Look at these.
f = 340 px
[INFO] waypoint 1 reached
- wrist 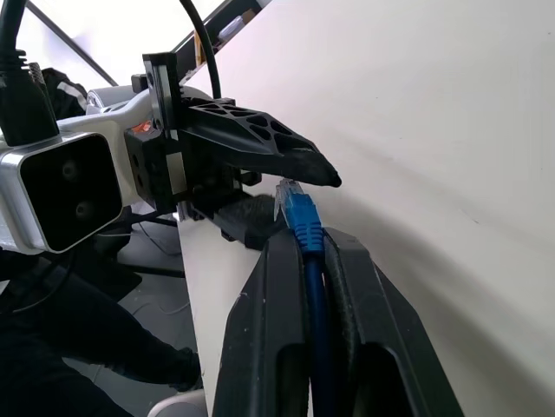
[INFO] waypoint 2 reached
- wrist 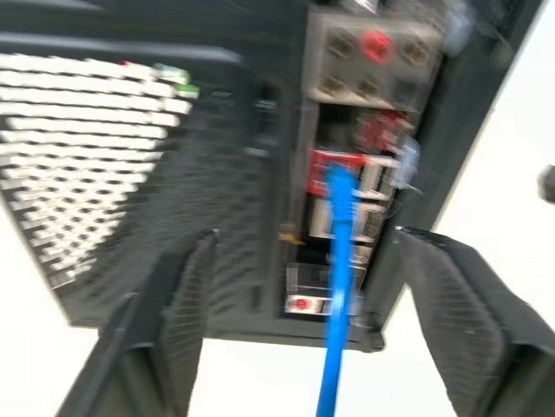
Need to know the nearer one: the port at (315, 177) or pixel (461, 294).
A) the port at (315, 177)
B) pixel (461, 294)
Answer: B
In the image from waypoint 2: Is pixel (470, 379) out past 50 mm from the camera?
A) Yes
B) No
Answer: A
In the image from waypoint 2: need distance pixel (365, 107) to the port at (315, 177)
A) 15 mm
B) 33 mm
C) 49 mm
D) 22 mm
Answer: B
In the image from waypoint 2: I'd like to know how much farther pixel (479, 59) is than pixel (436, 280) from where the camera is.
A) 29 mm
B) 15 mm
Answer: A
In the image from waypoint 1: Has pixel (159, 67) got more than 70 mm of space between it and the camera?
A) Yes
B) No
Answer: A
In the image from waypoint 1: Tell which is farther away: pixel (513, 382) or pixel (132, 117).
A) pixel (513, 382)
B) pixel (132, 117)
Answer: B
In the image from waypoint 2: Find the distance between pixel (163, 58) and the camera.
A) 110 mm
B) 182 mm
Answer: A
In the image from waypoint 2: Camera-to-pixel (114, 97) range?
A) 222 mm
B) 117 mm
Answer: B
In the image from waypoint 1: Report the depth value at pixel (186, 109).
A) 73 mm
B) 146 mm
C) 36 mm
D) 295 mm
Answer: B
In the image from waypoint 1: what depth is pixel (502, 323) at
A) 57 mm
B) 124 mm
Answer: B
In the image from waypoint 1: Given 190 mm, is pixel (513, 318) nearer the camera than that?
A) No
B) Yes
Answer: B
